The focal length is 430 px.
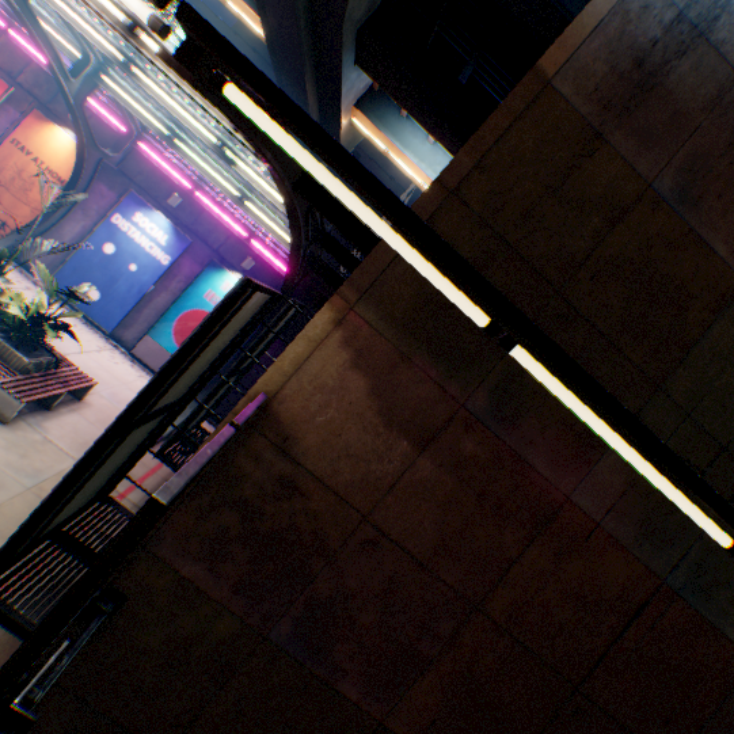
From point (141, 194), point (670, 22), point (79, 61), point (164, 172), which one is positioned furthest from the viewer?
point (141, 194)

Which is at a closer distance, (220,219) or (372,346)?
(372,346)

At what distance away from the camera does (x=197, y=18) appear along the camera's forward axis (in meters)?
2.22

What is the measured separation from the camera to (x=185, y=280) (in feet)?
51.2

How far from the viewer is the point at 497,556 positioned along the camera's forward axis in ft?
15.1

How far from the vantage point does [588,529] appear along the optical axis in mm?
4641

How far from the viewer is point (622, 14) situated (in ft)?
13.4

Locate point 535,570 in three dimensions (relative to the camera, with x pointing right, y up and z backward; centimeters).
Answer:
(179, -213, -465)

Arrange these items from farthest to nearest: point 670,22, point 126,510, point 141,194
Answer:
1. point 141,194
2. point 126,510
3. point 670,22

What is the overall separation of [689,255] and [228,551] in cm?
561

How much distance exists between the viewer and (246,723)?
15.2 ft

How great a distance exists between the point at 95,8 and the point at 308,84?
14995 millimetres

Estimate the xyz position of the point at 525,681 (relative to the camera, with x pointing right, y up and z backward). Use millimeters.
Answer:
(1707, -3341, -4780)

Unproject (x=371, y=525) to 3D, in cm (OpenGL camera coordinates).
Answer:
(5, -158, -448)

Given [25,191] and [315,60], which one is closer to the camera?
[25,191]

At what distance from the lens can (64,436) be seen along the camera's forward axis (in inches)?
391

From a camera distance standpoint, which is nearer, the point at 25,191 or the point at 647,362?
the point at 647,362

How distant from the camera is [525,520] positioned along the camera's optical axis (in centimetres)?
458

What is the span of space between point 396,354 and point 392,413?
1.92 ft

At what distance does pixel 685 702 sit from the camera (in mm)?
4935

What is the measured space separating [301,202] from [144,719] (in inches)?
249

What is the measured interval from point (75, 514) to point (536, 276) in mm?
6995

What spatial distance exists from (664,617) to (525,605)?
5.28 ft
